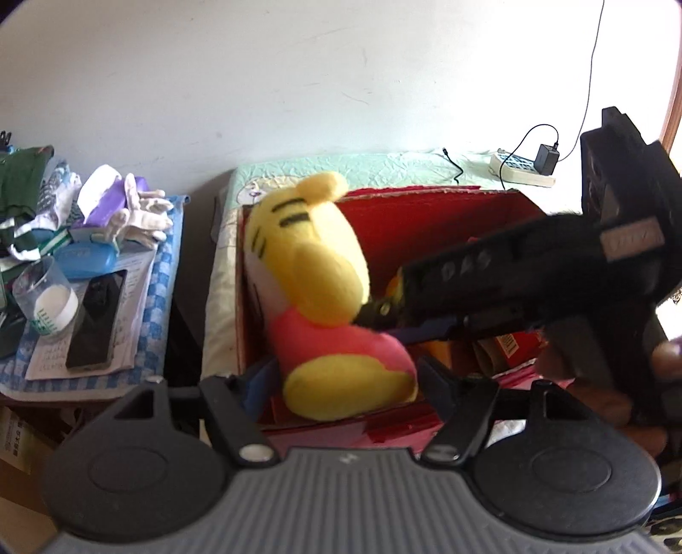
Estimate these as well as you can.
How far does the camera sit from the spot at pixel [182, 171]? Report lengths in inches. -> It's 22.5 in away.
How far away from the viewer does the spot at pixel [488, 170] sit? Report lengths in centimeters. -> Around 64.3 cm.
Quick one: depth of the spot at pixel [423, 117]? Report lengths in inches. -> The spot at pixel [423, 117] sits about 24.6 in away.
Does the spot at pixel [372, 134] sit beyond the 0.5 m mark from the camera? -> Yes
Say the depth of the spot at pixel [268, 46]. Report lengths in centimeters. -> Roughly 44.8 cm from the viewpoint.
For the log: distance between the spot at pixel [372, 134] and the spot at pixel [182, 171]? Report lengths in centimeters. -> Estimated: 41.5 cm.
